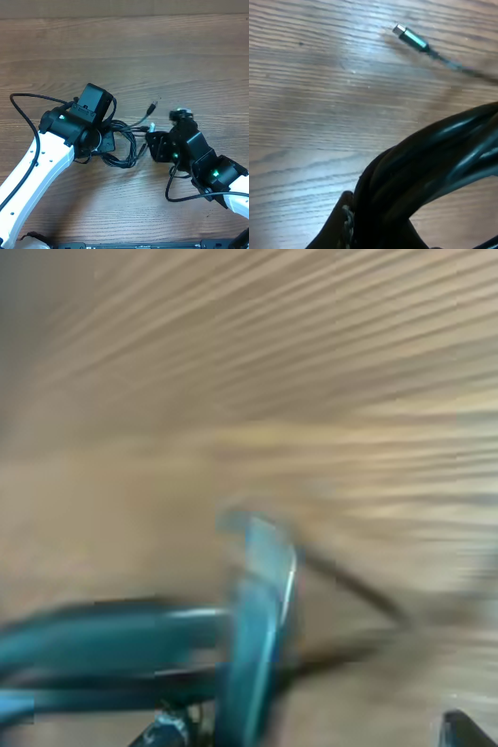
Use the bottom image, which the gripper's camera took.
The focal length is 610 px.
Between the spot at (x=274, y=327) and the spot at (x=449, y=504), the lens is nearest to the spot at (x=449, y=504).
Relative to the spot at (x=425, y=582), the spot at (x=283, y=362) is further back by 2.7 inches.
The spot at (x=42, y=592) lies at roughly 14.0 inches from the camera.
From the lens, the spot at (x=177, y=368) is about 12.8 inches away.
